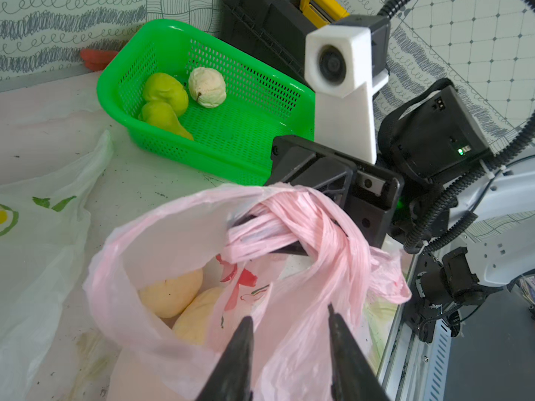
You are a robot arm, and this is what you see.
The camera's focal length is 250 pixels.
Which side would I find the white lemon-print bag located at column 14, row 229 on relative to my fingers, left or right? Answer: Left
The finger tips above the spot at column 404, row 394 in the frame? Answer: Yes
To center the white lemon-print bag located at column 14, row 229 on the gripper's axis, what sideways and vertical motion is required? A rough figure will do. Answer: Left 28 cm, then down 6 cm
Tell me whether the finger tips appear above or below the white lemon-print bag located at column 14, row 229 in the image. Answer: Below
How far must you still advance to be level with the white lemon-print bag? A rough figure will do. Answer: Approx. 15 cm
